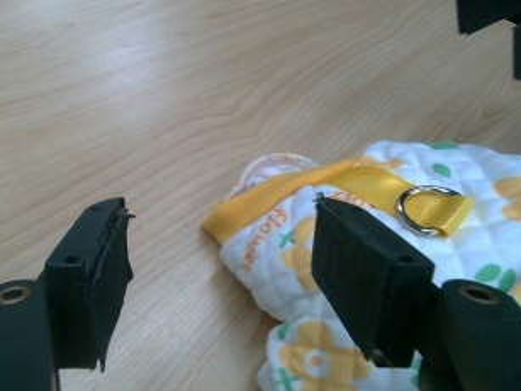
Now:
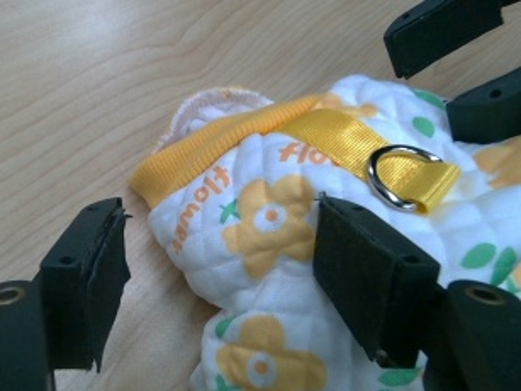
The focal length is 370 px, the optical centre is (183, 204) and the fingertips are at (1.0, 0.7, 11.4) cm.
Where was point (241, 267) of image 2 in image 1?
[297, 280]
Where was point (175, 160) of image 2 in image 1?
[243, 205]
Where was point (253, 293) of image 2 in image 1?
[308, 300]
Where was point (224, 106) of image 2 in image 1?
[282, 167]
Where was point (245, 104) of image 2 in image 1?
[299, 166]
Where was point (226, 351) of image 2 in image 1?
[287, 349]
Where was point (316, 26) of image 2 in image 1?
[350, 100]
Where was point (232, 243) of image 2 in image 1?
[289, 262]
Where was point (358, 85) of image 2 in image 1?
[385, 147]
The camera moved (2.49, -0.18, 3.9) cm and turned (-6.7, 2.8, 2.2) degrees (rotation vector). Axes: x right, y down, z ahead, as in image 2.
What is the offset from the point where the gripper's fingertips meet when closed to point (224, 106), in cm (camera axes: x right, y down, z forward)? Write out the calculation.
Match in image 1: (282, 167)
Lens distortion: small
Without the rotation = (282, 167) rotated by (6.7, -2.8, -2.2) degrees = (262, 120)
Parallax in x = 262 - 224 = 38 px
Pixels from centre = 262 - 183 = 79 px
Depth = (focal length · move right - pixels from centre · move ahead) / parallax = (370 · 2.49 - 79 · 3.9) / 38 = (921.3 - 308.1) / 38 = 613.2 / 38 = 16.1 cm
Right of the camera = (x - centre x) · depth / focal length = (224 - 183) · 16.1 / 370 = 1.8 cm
Down from the camera = (y - centre y) · depth / focal length = (106 - 204) · 16.1 / 370 = -4.3 cm
From the fingertips = (right, down, depth) - fingertips = (1.8, -4.3, 16.1) - (1.0, 0.7, 11.4) = (0.8, -5.0, 4.7) cm
Would the fingertips close on that exact spot? no
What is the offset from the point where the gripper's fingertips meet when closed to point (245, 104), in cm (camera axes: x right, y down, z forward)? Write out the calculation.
Match in image 1: (299, 166)
Lens distortion: small
Without the rotation = (299, 166) rotated by (6.7, -2.8, -2.2) degrees = (279, 118)
Parallax in x = 279 - 245 = 34 px
Pixels from centre = 279 - 183 = 96 px
Depth = (focal length · move right - pixels from centre · move ahead) / parallax = (370 · 2.49 - 96 · 3.9) / 34 = (921.3 - 374.4) / 34 = 546.9 / 34 = 16.1 cm
Right of the camera = (x - centre x) · depth / focal length = (245 - 183) · 16.1 / 370 = 2.7 cm
Down from the camera = (y - centre y) · depth / focal length = (104 - 204) · 16.1 / 370 = -4.4 cm
From the fingertips = (right, down, depth) - fingertips = (2.7, -4.4, 16.1) - (1.0, 0.7, 11.4) = (1.7, -5.1, 4.7) cm
Would the fingertips close on that exact spot? no
